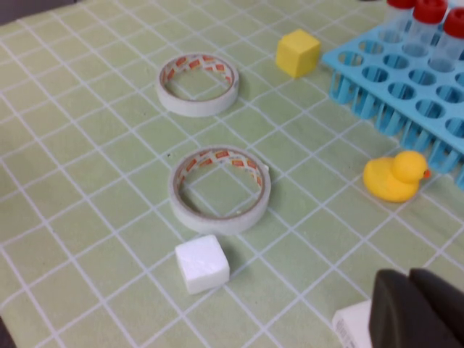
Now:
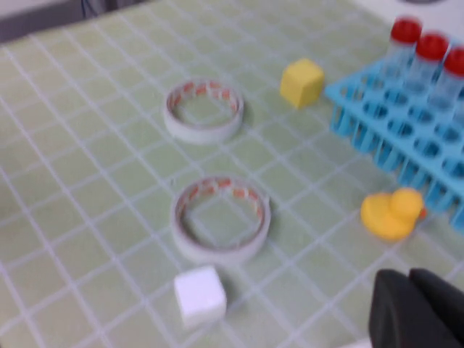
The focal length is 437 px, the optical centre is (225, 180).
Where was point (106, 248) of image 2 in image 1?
[105, 222]
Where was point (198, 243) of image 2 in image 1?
[198, 214]
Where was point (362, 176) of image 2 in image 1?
[363, 142]
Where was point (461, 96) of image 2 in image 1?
[461, 57]
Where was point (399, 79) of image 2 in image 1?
[398, 43]
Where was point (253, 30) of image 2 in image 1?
[245, 4]
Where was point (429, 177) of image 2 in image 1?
[433, 139]
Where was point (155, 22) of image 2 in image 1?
[145, 1]
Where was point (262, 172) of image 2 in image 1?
[260, 142]
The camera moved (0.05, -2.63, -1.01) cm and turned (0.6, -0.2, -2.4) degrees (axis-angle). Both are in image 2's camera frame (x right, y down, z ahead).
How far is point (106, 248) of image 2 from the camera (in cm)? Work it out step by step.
Match in image 1: (105, 222)
Lens distortion: small
With the camera's turn undone = (105, 222) rotated by (-0.6, 0.2, 2.4) degrees = (105, 222)
Shift in y = 222 - 248 = -26 px
Pixels from centre = 222 - 180 = 42 px
Depth = (focal length * move down - pixels from centre * move ahead) / shift = (437 * (-2.63) - 42 * (-1.01)) / (-26) = (-1149.31 - (-42.42)) / (-26) = -1106.89 / (-26) = 42.6 cm
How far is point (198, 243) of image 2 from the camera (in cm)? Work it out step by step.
Match in image 1: (198, 214)
Lens distortion: small
With the camera's turn undone = (198, 214) rotated by (-0.6, 0.2, 2.4) degrees = (198, 217)
Shift in y = 217 - 243 = -26 px
Pixels from centre = 217 - 180 = 37 px
Depth = (focal length * move down - pixels from centre * move ahead) / shift = (437 * (-2.63) - 37 * (-1.01)) / (-26) = (-1149.31 - (-37.37)) / (-26) = -1111.94 / (-26) = 42.8 cm
